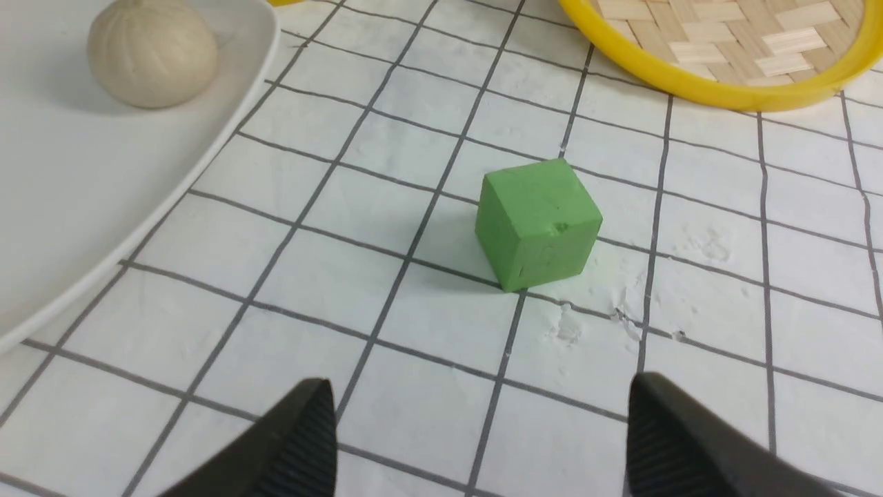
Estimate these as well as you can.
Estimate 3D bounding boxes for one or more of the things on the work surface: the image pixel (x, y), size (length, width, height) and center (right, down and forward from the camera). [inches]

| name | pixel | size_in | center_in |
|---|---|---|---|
| green cube | [537, 223] | [1.4, 1.4, 1.4] | [1.4, -0.2, 9.6] |

